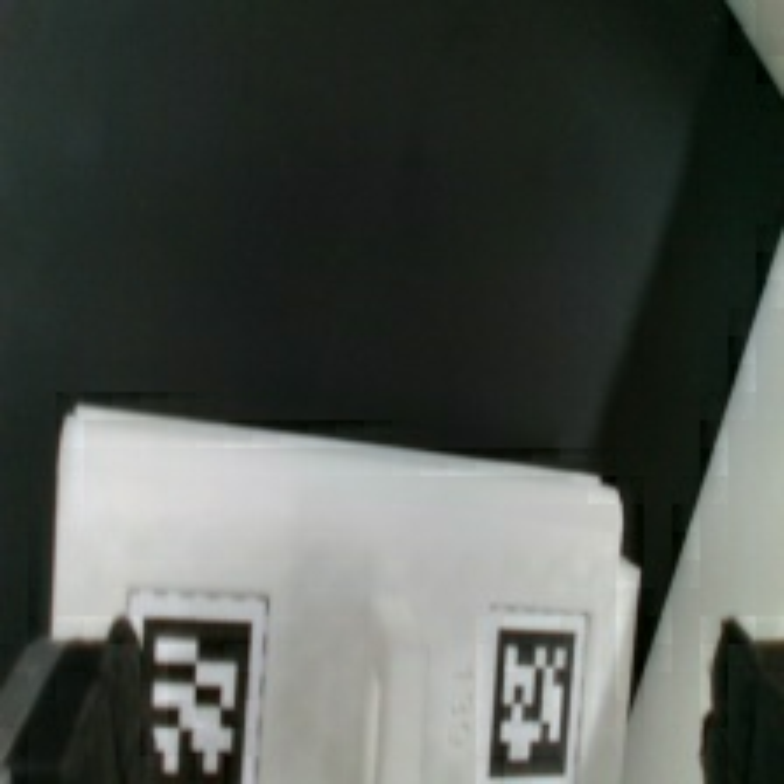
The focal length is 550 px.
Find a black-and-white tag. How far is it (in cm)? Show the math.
Pixel: (201, 656)
Opposite edges: (152, 687), (260, 687)
Size in pixels = 260 - 152 = 108 px
True size: about 2.0 cm
Distance from the camera = focal length * true size / size in pixels = 550 * 2.0 / 108 = 10.2 cm
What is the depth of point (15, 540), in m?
0.11
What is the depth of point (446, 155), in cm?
12.7
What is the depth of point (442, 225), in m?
0.13
